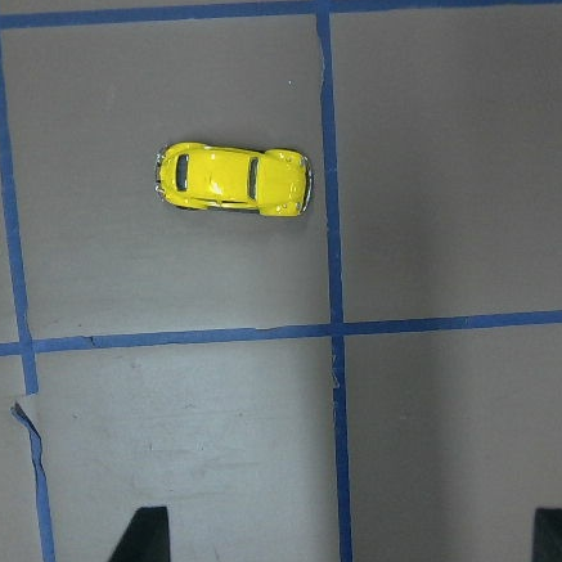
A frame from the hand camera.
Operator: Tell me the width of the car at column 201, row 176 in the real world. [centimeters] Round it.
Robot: 4 cm or so.
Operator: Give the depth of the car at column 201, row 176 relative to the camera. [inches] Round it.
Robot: Close to 17 in.
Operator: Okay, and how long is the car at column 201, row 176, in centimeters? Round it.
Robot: It comes to about 11 cm.
